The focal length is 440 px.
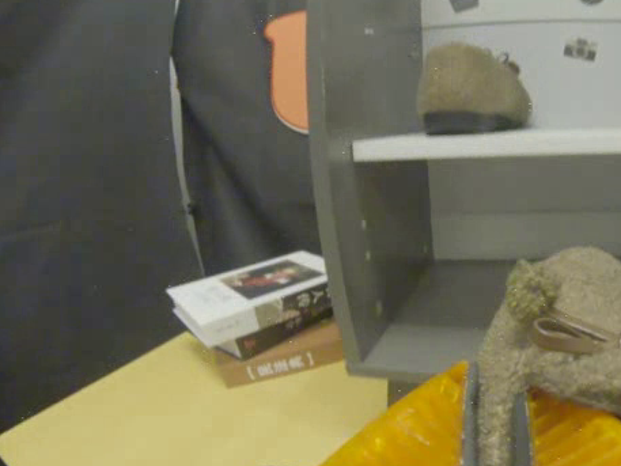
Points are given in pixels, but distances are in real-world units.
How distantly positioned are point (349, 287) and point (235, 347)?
283 mm

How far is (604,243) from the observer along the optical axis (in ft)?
1.62

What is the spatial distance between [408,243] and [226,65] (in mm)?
709

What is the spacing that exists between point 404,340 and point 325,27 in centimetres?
33.3

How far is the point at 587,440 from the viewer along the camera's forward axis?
8.2 cm

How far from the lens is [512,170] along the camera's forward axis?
1.727 feet

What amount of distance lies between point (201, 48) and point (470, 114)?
85.9cm

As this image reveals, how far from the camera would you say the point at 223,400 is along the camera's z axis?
54.8 cm

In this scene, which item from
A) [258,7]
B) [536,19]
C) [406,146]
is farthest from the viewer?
[258,7]

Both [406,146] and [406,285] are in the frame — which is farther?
[406,285]

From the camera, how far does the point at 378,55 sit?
40.5 centimetres

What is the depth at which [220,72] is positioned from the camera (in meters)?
0.95

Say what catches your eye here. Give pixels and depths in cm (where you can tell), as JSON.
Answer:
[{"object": "pale shelf", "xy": [609, 141], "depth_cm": 25.3}, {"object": "grey shoe cabinet", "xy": [364, 38], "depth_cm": 37.5}, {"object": "yellow tabletop", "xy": [147, 459]}]

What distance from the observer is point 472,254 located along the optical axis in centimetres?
58.5

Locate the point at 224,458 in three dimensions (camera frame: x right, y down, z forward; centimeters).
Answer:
(-12.7, 28.5, 42.7)

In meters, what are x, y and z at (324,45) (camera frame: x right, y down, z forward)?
(0.001, -0.163, 0.313)

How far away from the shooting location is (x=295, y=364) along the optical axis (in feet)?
1.97

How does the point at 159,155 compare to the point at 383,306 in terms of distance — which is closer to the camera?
the point at 383,306
